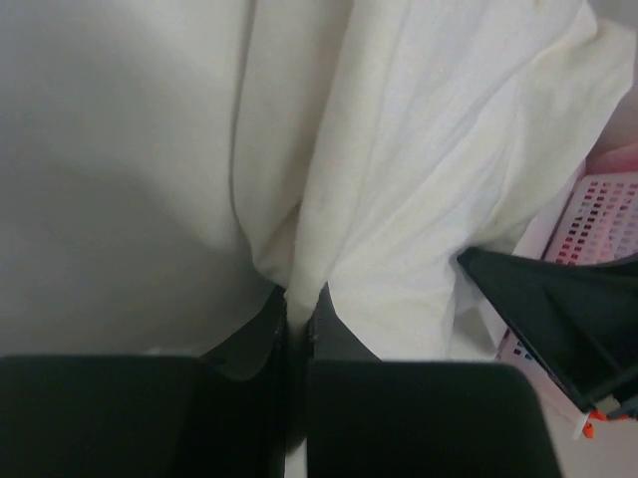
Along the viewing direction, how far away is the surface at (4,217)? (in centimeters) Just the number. 8.3
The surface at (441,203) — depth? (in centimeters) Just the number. 19.5
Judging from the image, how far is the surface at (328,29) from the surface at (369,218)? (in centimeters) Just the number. 7.4
